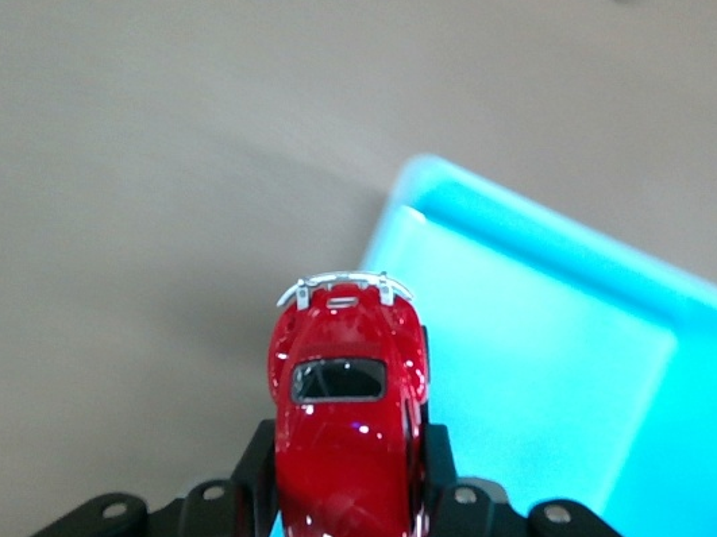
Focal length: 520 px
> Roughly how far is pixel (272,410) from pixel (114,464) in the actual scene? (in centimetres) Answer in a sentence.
The vector from pixel (272,410) to pixel (114,464) has a length of 10.2 centimetres.
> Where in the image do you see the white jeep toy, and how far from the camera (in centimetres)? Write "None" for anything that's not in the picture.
None
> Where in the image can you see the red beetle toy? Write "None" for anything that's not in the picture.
(347,445)
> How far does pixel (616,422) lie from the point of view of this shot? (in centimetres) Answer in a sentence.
In camera coordinates, pixel (616,422) has a depth of 35.1 centimetres.
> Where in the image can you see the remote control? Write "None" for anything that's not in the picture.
None
